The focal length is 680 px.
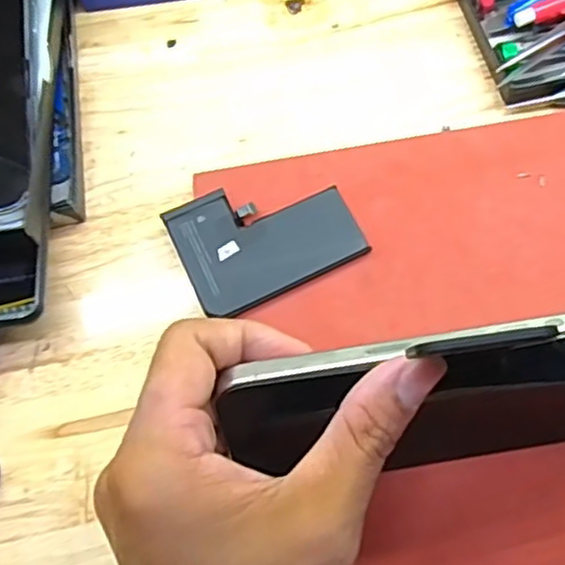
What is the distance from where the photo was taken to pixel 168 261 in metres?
0.318

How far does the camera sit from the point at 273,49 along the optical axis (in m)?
0.351

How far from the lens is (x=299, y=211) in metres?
0.309

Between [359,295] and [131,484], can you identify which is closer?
[131,484]

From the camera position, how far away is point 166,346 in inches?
8.55

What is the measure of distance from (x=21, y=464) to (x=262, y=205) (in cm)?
14.7

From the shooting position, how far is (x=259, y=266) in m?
0.300

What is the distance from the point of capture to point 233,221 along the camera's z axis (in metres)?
0.308

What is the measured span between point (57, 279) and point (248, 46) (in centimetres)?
15.2

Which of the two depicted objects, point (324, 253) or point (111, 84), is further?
point (111, 84)

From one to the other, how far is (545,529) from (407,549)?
0.055 metres

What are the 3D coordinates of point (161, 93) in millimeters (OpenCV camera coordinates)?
(-61, -97, 349)

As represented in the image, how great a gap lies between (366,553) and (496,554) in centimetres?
5.0

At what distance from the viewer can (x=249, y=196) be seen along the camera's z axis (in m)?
0.313

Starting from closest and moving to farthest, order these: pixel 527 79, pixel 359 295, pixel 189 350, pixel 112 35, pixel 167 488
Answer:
1. pixel 167 488
2. pixel 189 350
3. pixel 359 295
4. pixel 527 79
5. pixel 112 35

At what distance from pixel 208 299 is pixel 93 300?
0.056m

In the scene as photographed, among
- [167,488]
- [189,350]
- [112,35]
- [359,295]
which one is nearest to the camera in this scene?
[167,488]

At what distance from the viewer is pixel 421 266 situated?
0.975 feet

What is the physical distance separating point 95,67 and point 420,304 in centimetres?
21.1

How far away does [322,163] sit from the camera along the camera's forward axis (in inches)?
12.48

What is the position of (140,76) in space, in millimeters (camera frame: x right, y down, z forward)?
(-73, -107, 354)

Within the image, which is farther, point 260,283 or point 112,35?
point 112,35

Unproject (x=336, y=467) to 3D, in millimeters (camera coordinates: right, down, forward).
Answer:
(16, 53, 200)
